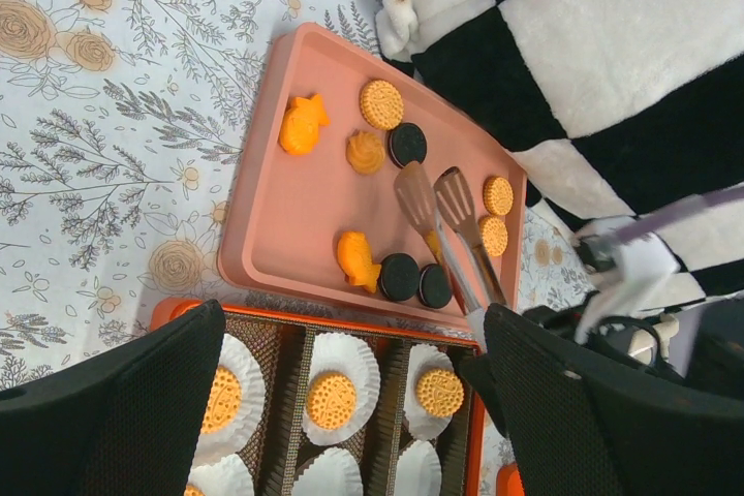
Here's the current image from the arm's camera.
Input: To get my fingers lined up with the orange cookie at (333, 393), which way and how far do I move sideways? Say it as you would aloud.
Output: Left: twenty-three millimetres.
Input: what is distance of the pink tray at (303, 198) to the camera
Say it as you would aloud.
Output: Three hundred eighty-four millimetres.
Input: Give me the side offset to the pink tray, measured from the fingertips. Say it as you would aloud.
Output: Left: forty-eight millimetres.
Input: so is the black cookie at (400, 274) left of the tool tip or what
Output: Nope.
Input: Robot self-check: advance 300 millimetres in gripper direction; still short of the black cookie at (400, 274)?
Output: Nope.
